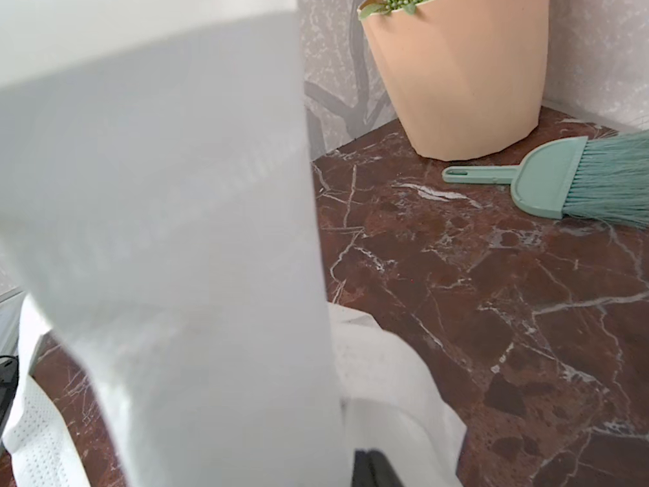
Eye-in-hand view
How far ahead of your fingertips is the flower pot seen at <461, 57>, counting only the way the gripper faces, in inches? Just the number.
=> 15.6
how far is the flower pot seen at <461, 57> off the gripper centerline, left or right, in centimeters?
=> 16.7 right
